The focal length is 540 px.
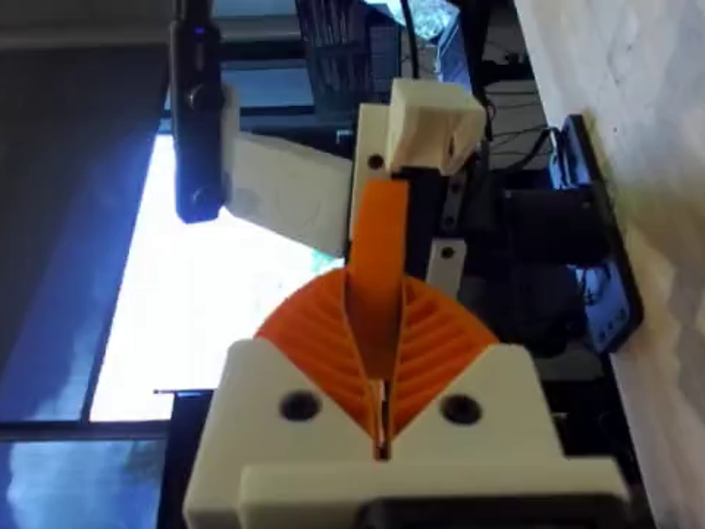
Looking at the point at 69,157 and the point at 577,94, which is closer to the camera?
the point at 577,94

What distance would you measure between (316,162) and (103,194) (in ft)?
6.213

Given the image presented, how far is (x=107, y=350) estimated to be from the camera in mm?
1825

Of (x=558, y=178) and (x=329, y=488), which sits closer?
(x=329, y=488)

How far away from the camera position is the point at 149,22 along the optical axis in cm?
204.6

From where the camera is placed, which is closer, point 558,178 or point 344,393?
point 344,393

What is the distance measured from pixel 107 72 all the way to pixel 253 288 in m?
1.066

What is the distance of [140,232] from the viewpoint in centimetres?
193.7

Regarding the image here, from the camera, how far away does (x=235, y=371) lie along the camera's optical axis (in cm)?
14.0

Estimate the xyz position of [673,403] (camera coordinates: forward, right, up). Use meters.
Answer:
(0.324, 0.196, -0.085)

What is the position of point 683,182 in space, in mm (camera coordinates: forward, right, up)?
(302, 190, 47)

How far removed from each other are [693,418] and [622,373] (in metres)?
0.089

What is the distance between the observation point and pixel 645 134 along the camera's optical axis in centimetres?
34.2

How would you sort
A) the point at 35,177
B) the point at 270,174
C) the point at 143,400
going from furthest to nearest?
the point at 35,177 → the point at 143,400 → the point at 270,174

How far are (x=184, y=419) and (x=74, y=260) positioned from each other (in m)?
0.724

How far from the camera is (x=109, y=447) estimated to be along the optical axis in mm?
1727

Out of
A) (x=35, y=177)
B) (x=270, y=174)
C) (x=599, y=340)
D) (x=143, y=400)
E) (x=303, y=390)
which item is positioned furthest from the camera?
(x=35, y=177)

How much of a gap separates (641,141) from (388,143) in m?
0.204

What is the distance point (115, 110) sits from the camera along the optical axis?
2.073 meters

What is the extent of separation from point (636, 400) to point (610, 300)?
0.071 metres

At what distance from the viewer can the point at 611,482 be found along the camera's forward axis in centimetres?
10.0

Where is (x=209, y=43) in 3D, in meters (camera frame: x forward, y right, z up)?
(0.295, -0.079, 0.122)

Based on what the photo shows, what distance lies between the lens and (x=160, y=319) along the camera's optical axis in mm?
1856
